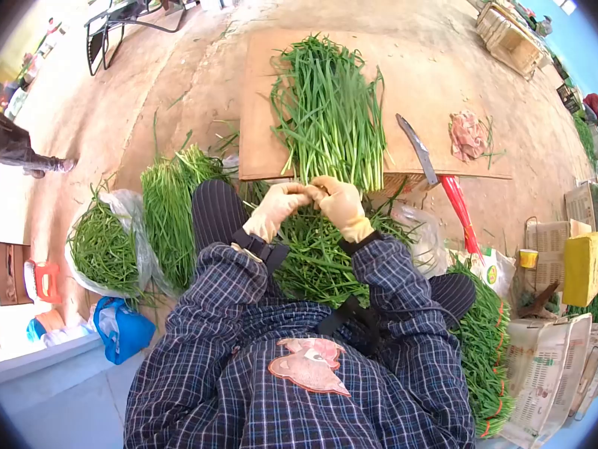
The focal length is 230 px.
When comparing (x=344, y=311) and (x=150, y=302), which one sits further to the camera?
(x=150, y=302)

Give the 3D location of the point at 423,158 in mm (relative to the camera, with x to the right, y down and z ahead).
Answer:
(334, -179, 532)

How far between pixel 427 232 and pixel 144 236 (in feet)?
3.585

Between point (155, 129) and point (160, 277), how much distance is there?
2.479ft

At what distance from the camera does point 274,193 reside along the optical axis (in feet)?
1.373

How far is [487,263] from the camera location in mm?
911

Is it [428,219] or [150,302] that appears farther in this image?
[150,302]

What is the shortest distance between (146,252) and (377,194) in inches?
36.36

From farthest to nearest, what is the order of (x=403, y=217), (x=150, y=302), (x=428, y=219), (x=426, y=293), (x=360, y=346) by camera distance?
(x=150, y=302) → (x=403, y=217) → (x=428, y=219) → (x=360, y=346) → (x=426, y=293)

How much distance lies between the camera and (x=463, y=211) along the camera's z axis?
0.539 meters

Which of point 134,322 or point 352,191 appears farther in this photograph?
point 134,322

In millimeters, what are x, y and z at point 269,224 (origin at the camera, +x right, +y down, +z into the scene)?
(-51, 1, 392)

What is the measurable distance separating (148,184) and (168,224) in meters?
0.191

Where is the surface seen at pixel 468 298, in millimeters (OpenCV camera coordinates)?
(385, 169, 396)

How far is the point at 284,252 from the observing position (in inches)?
16.16

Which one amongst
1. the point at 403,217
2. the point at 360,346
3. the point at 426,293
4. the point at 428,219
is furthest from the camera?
the point at 403,217

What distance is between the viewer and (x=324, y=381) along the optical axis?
191mm

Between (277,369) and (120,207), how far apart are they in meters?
0.922

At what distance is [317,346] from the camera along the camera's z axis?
0.265m

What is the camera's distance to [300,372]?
0.200 meters

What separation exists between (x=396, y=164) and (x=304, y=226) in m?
0.315

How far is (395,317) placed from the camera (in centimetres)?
34.4

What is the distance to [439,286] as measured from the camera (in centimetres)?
44.0
